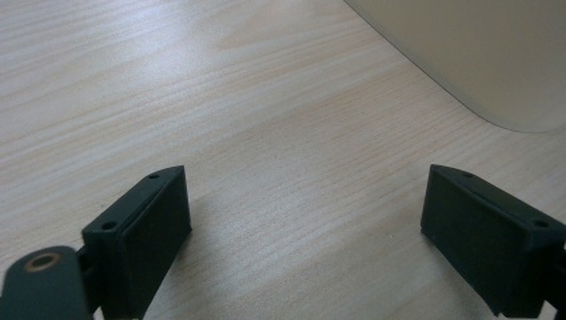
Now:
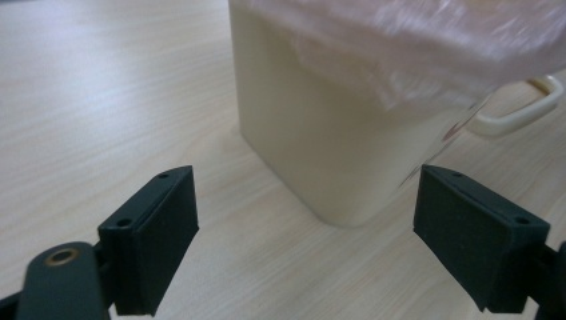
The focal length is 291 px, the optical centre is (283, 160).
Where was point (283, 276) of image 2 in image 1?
[424, 194]
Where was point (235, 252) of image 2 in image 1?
[342, 151]
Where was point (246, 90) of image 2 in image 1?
out of view
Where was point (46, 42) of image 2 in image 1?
out of view
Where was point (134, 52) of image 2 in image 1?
out of view
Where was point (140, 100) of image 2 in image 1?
out of view
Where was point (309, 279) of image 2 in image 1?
hidden
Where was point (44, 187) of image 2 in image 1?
[68, 45]
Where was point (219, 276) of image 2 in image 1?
[318, 183]
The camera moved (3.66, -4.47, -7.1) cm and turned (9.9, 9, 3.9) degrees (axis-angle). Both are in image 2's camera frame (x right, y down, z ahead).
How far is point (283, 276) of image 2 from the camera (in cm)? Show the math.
In image 1: (424, 194)
Lens distortion: small
With the camera's turn undone = (424, 194) rotated by (-9.9, -9, -3.9) degrees = (378, 235)
Disparity in x = 378 - 283 = 95 px
Pixels from centre = 378 - 283 = 95 px
Depth = (focal length × move right - pixels from centre × move ahead) / disparity = (291 × 3.66 - 95 × (-7.1)) / 95 = (1065.06 - (-674.5)) / 95 = 1739.56 / 95 = 18.3 cm
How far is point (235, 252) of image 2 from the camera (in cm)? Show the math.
In image 1: (342, 151)
Lens distortion: small
With the camera's turn undone = (342, 151) rotated by (-9.9, -9, -3.9) degrees = (297, 199)
Disparity in x = 297 - 235 = 62 px
Pixels from centre = 297 - 283 = 14 px
Depth = (focal length × move right - pixels from centre × move ahead) / disparity = (291 × 3.66 - 14 × (-7.1)) / 62 = (1065.06 - (-99.4)) / 62 = 1164.46 / 62 = 18.8 cm
